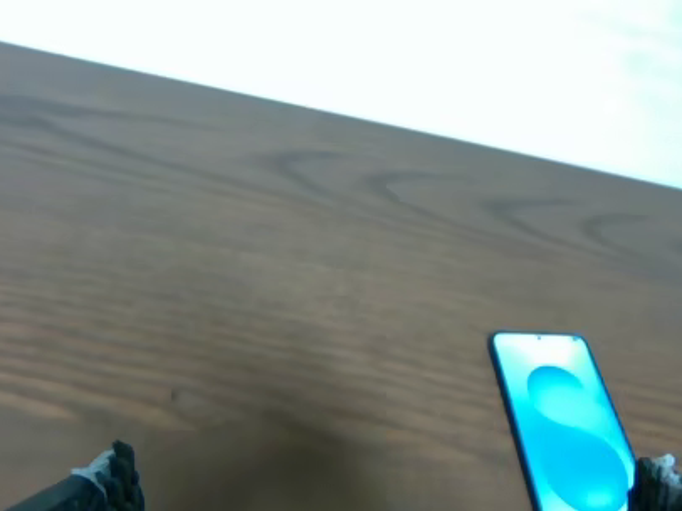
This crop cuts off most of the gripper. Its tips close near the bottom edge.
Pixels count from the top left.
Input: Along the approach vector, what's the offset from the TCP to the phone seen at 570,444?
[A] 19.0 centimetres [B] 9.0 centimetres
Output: A
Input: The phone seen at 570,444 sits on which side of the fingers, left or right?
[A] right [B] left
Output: A
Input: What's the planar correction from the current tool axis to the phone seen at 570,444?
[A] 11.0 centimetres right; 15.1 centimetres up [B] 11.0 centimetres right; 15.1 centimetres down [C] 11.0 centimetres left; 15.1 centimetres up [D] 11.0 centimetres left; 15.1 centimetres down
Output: B
